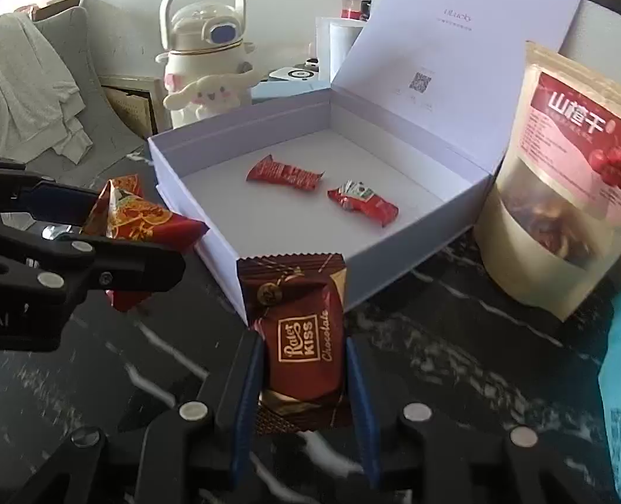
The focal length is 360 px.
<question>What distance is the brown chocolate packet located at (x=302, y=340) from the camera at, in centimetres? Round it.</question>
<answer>12 cm</answer>
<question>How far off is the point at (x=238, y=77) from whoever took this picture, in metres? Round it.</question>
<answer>0.33 m</answer>
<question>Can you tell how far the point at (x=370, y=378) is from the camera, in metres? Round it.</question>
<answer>0.09 m</answer>
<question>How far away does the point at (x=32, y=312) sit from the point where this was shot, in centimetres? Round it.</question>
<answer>7 cm</answer>
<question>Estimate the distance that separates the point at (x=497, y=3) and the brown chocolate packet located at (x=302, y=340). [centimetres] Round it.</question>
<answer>36 cm</answer>
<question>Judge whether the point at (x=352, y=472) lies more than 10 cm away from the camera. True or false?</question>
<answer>true</answer>
